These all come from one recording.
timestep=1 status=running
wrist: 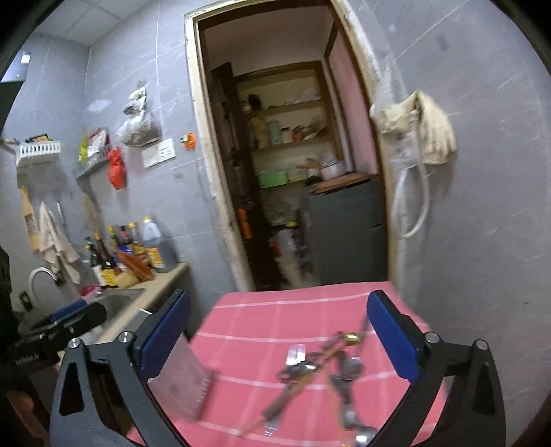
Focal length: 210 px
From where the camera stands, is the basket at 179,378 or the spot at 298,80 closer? the basket at 179,378
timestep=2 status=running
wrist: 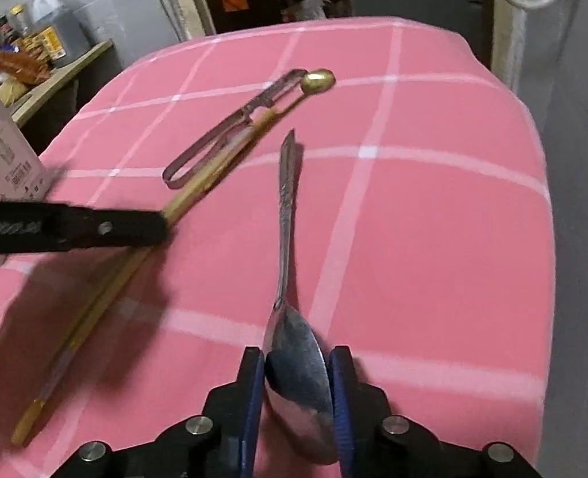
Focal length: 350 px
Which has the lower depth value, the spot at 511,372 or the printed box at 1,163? the spot at 511,372
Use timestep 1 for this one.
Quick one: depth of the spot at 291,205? 2.11 m
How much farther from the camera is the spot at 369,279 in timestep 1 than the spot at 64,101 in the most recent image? 0.57 m
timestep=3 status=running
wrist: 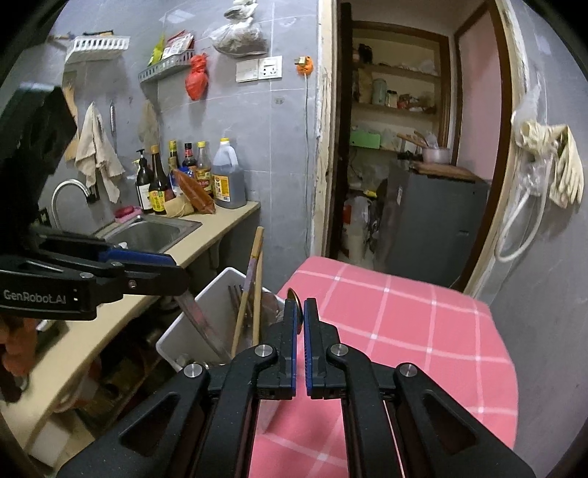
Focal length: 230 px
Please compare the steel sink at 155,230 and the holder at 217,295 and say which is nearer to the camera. the holder
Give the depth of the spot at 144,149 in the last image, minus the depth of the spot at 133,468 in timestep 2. 0.62 m
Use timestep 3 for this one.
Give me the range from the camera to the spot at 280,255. 0.95 m
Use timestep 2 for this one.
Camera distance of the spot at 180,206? 0.20 m
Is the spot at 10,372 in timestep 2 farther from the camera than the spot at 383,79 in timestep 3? no
